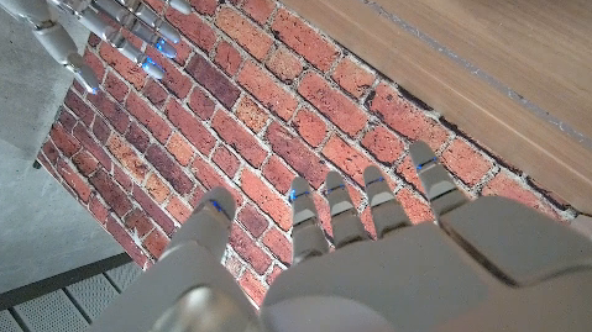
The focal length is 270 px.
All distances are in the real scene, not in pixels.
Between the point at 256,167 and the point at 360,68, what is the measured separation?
32.4 cm

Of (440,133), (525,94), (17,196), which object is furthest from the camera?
(17,196)

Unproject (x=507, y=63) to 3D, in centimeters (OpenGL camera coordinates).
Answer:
(19.1, 8.5, -23.9)

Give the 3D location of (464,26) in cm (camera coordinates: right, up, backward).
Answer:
(14.9, 11.3, -23.8)

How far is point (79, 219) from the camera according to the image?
1336 mm

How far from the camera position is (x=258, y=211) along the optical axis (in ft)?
2.289

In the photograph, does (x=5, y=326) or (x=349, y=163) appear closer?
(x=349, y=163)

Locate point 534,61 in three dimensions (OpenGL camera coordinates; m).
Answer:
(0.190, 0.077, -0.210)

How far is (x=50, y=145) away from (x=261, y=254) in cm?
83.8

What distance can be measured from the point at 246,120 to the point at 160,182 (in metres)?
0.328

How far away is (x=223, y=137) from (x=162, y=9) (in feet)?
1.197

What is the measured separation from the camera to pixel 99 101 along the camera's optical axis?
896mm

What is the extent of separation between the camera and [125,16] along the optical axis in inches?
13.26

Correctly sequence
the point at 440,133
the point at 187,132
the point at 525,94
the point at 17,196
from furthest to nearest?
the point at 17,196, the point at 187,132, the point at 440,133, the point at 525,94

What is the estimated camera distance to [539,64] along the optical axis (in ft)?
0.687

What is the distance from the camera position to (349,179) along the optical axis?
607mm

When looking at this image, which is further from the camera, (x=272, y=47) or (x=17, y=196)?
(x=17, y=196)

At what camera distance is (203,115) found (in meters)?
0.750

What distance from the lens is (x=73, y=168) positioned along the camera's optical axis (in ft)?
3.127

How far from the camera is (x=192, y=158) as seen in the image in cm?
77.1

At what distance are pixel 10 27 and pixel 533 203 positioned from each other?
1293 mm

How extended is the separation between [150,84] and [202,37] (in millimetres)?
206
